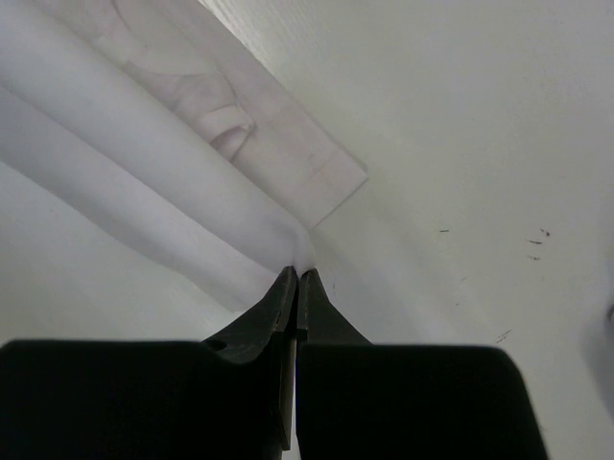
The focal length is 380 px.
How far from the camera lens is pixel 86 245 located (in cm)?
27.3

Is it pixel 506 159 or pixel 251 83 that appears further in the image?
pixel 506 159

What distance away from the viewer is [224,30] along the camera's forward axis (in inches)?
9.56

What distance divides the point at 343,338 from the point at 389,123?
0.219m

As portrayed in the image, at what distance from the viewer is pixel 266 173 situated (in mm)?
274

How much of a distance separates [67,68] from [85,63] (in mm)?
11

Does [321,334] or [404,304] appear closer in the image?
[321,334]

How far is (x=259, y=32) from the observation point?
0.245m

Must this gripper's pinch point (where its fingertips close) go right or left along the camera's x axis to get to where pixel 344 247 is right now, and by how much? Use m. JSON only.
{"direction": "right", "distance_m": 0.029}

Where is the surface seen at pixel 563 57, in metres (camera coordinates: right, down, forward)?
(0.180, -0.123, 0.270)

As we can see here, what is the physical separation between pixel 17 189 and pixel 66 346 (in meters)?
0.292

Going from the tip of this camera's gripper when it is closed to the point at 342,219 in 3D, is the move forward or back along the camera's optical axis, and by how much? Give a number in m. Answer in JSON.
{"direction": "forward", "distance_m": 0.137}

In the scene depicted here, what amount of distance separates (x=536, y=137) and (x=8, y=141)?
14.72 inches

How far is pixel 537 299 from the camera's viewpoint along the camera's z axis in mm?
323

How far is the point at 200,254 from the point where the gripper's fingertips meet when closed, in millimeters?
143

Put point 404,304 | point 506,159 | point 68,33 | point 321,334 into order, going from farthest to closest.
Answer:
point 404,304 → point 506,159 → point 68,33 → point 321,334

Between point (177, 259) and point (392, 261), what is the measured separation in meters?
0.164

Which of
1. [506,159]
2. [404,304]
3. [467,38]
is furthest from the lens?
[404,304]

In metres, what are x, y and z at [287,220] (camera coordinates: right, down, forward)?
(-0.015, -0.003, 0.198)

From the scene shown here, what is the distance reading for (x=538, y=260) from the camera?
313 mm

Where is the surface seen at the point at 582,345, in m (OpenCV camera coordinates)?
(0.245, 0.109, 0.342)

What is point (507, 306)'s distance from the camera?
0.322 meters

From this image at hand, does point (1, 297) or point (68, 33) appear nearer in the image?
point (68, 33)

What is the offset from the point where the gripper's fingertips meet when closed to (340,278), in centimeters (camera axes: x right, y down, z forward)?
(2.5, 2.1, 15.0)

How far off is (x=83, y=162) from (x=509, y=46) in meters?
0.304

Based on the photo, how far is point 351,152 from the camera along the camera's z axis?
0.272 meters

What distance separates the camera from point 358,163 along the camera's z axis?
0.902ft
